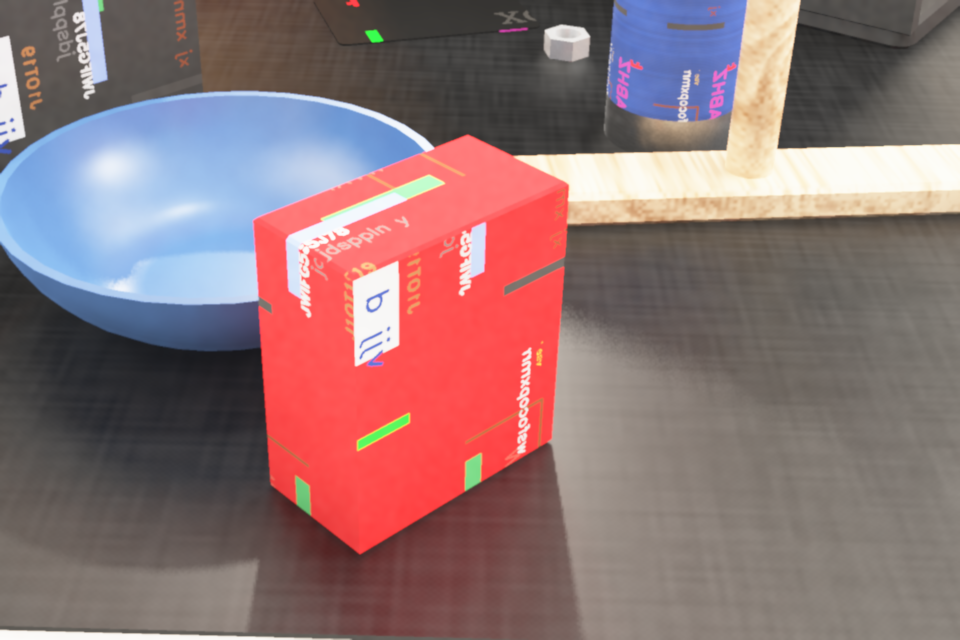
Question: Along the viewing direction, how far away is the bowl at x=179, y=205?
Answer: 43.1cm.

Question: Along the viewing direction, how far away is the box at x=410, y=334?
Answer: 29.4cm.

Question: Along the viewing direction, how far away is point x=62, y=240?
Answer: 39.9cm.

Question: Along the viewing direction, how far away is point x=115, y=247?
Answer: 41.2cm.

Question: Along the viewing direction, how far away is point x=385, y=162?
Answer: 42.4cm.

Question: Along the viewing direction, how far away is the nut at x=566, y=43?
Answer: 55.3cm.

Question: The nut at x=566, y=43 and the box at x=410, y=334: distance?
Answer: 28.6cm.

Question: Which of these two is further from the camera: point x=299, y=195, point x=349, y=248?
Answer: Point x=299, y=195.

